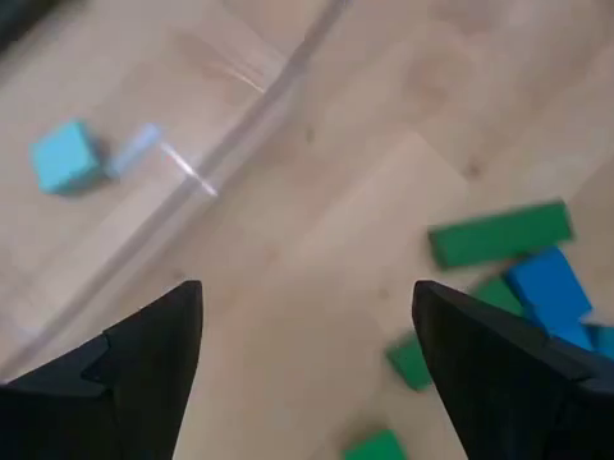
Query: Pulling the blue block at (549, 284) to centre it in the picture: is the leading edge its left or right side?
Options: left | right
Result: left
Query: From which side should air be blown at the green bar at (498, 234) to move it away from the photo's middle, left or right?
Options: left | right
Result: left
Query: To put the green bar at (498, 234) dead centre, is aiming the camera a bit more to the left the correct fix?
Options: yes | no
Result: no
